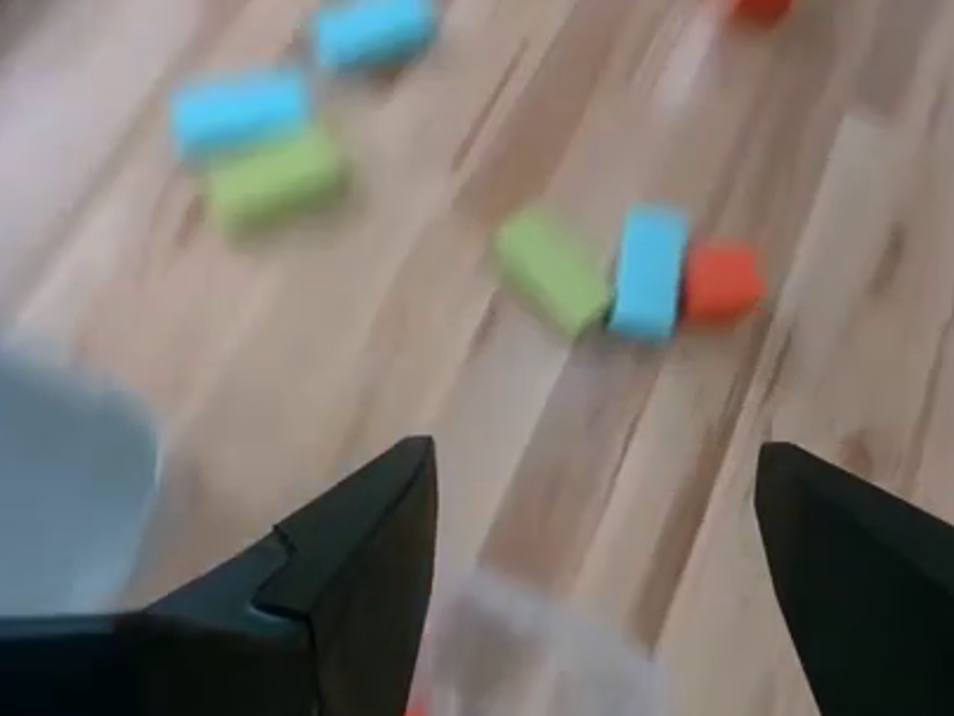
Operator: If you rotated this photo by 180 degrees, would the red-orange block @ (x=721, y=282) be the higher of the two, compared with the cyan block @ (x=232, y=112)?
Robot: Yes
Operator: The blue block @ (x=652, y=246) should sit in the middle of the final image. Trimming is not allowed, only adding canvas: which side, right or left?
Robot: Right
Operator: Keeping the cyan block @ (x=232, y=112) visible while masking the green block @ (x=553, y=272), from which side of the image should a card slide in: left or right?
Robot: Right
Operator: Excluding the object nearer the left edge of the view, which one remains, the red-orange block @ (x=721, y=282) or the cyan block @ (x=232, y=112)?
Robot: The red-orange block
Operator: Would a line sliding down from the top of the photo reach the red-orange block @ (x=721, y=282) before the cyan block @ (x=232, y=112)?
Robot: No
Operator: From the viewpoint of someone looking out from the camera, is the blue block @ (x=652, y=246) on their right or left?
Robot: Right
